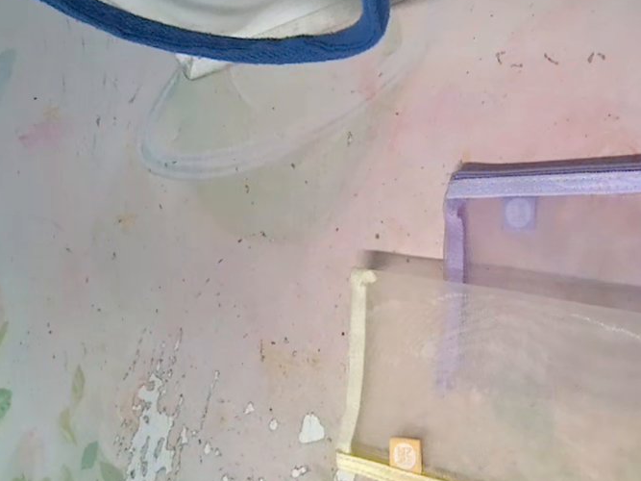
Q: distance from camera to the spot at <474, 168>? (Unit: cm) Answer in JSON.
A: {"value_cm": 36.4}
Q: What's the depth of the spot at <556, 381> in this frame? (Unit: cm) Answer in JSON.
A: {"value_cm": 32.0}
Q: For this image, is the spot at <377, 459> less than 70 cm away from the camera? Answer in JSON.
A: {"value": true}
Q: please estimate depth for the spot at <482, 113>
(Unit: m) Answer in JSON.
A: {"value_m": 0.364}
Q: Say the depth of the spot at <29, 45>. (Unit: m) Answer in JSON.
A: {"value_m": 0.657}
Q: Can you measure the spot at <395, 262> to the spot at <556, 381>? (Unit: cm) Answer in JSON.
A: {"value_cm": 11.9}
